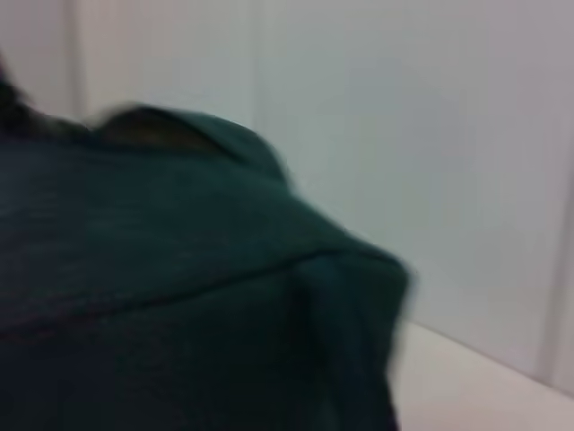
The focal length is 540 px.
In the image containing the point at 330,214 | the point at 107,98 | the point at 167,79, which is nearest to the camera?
the point at 330,214

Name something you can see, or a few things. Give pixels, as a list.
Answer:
- bag (180,295)

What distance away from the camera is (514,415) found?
396 millimetres

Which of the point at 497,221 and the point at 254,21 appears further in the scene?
the point at 254,21

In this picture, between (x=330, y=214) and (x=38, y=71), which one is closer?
(x=330, y=214)

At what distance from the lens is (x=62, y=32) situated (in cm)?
108.8

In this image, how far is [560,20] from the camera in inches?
12.61

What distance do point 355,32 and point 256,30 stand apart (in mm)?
140

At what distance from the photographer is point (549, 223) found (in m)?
0.36

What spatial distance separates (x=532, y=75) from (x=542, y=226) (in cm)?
9.9

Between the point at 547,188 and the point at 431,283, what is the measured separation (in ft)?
0.43

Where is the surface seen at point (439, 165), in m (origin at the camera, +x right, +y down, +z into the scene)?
(0.109, -0.039, 0.408)

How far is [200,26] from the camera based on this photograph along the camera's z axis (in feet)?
2.06

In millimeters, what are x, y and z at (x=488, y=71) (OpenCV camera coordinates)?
(128, -96, 360)

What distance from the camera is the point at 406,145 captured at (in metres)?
0.43

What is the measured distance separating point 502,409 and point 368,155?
0.726 feet

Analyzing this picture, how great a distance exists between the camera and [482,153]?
1.241 ft

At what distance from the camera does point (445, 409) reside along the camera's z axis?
0.42 m
